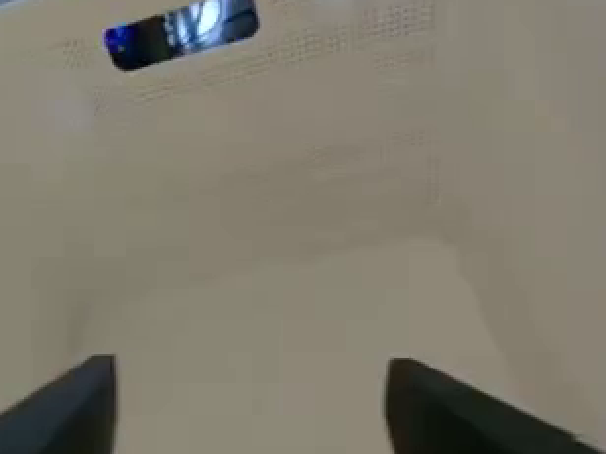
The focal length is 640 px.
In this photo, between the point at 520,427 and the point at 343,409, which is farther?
the point at 343,409

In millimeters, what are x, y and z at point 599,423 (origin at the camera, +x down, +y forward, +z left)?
(72, 246, -106)

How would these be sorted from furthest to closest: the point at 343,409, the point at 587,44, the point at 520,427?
the point at 343,409 > the point at 587,44 > the point at 520,427

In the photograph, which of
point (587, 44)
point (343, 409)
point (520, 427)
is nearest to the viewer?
point (520, 427)

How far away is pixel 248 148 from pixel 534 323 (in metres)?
0.169

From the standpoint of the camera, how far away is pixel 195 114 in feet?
1.115

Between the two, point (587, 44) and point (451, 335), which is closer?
point (587, 44)

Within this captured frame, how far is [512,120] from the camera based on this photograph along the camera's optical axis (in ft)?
0.929

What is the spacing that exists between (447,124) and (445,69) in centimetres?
3.1

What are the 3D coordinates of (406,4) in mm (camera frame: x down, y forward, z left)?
(-104, 319, -46)

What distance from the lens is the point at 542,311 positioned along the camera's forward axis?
28.2 cm

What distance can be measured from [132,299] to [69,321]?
0.042 metres

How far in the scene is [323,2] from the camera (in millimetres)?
314

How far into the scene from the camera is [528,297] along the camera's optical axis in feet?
0.959

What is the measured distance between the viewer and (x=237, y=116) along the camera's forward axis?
0.345 meters

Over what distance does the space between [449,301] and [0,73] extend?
0.263 meters

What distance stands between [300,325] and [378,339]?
0.045 metres

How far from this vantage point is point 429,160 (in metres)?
0.376

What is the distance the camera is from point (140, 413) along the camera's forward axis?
33.4 centimetres

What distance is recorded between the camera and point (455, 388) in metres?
0.091

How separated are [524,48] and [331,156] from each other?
0.429 feet

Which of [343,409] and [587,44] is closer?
[587,44]

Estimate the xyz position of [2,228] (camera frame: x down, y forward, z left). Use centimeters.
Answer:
(0.0, 33.7, 16.8)
